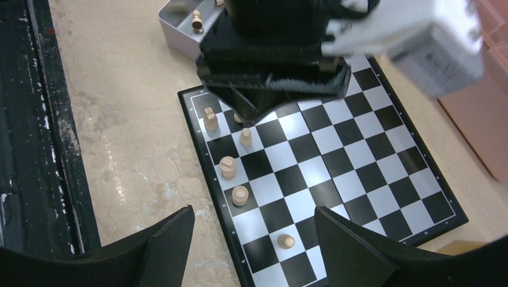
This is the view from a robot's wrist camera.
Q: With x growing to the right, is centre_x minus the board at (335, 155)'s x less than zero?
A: yes
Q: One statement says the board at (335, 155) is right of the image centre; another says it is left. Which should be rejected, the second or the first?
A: the second
